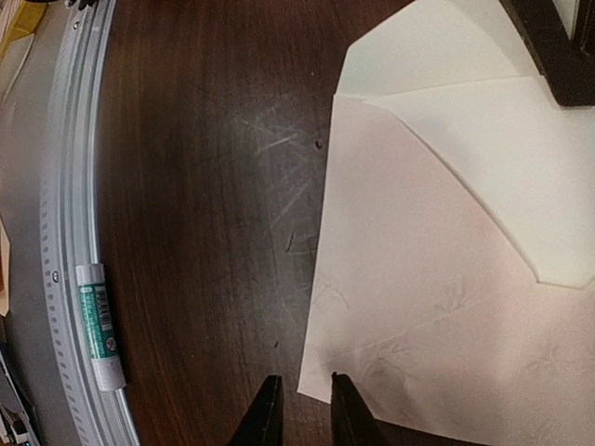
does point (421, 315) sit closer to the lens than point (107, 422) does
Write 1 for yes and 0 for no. 1
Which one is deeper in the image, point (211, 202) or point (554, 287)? Point (211, 202)
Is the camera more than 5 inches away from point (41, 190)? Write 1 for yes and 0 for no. 1
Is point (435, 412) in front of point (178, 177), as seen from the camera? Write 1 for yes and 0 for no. 1
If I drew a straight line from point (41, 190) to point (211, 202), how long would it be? 9.8 inches
